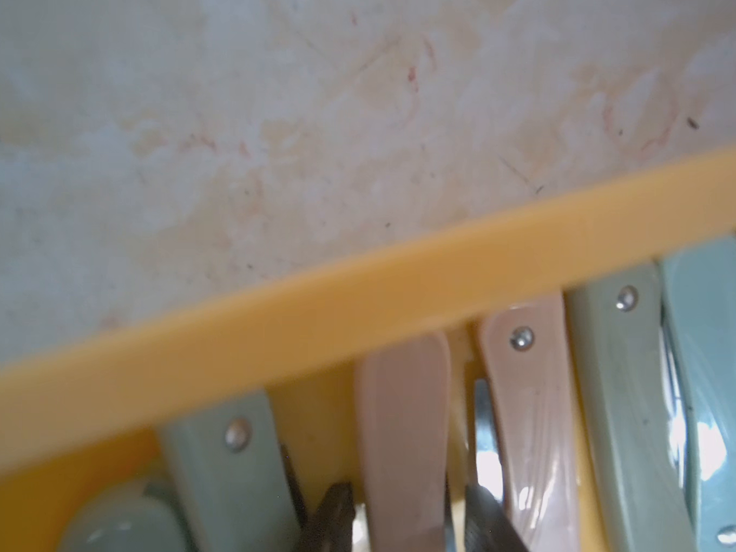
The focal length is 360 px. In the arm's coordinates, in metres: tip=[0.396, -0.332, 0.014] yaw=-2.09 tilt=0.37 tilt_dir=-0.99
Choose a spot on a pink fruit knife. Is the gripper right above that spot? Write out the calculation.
Pink fruit knife: at (403, 423)
Where the gripper would land: (392, 485)
Offset right in the picture ≈ 0.000 m
Offset up in the picture ≈ 0.022 m
Picture right, in the arm's axes = (cos(yaw), sin(yaw)) = (cos(-2.09), sin(-2.09)) = (-0.496, -0.868)
Picture up, in the arm's axes = (-sin(yaw), cos(yaw)) = (0.868, -0.496)
Move = offset right × picture right + offset up × picture up = 0.000 × (-0.496, -0.868) + 0.022 × (0.868, -0.496) = (0.019, -0.011) m
Target = tip + move = (0.396, -0.332) + (0.019, -0.011) = (0.415, -0.343) m
Distance to move = √(0.019² + (-0.011)²) = 0.022 m
Lined up (within 0.02 m)? 0.022 ≥ 0.02, so no
